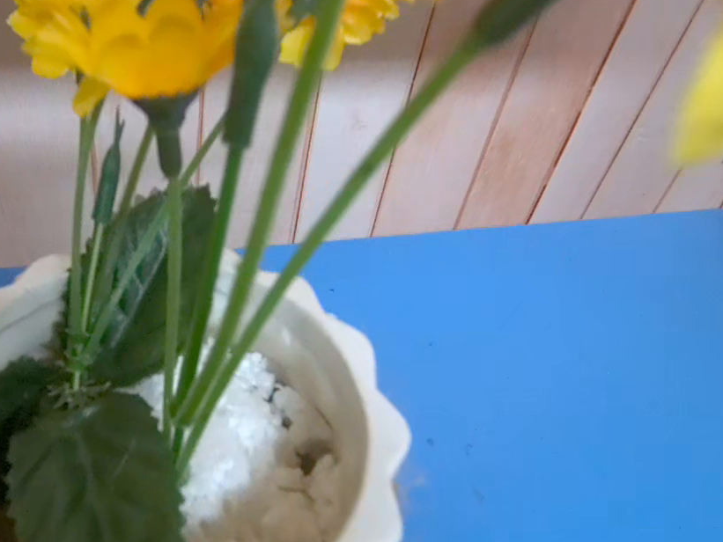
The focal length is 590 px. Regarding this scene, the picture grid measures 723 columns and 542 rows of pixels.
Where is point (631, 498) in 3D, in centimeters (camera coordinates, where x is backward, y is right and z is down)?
(-20.3, 7.8, 6.6)

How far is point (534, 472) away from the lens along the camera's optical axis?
0.199 m

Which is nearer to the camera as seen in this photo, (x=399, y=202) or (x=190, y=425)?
(x=190, y=425)

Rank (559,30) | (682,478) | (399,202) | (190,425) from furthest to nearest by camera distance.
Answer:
(399,202), (559,30), (682,478), (190,425)

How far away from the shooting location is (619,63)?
1.581 feet

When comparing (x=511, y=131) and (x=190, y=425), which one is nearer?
(x=190, y=425)

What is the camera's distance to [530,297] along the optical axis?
25.9 centimetres

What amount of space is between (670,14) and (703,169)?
0.519 ft

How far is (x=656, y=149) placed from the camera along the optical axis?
1.802 feet

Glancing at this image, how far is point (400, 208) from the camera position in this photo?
48.1 centimetres

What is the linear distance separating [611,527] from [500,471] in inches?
1.27

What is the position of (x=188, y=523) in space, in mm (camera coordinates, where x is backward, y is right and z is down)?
(-88, -27, 38)

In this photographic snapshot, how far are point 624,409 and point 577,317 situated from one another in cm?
4.0

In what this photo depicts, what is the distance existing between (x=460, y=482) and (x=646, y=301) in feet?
0.419

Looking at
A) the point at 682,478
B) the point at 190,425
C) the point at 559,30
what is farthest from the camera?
the point at 559,30

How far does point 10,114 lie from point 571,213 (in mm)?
440

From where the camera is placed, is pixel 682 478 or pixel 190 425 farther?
pixel 682 478

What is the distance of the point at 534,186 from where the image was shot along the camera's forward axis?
0.524 metres

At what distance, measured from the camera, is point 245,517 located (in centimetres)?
9.3

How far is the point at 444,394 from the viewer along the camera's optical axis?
211mm

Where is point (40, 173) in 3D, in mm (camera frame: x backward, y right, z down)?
(-345, -203, -59)

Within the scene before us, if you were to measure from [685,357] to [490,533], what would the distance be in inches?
4.60

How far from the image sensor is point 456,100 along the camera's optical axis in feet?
1.454
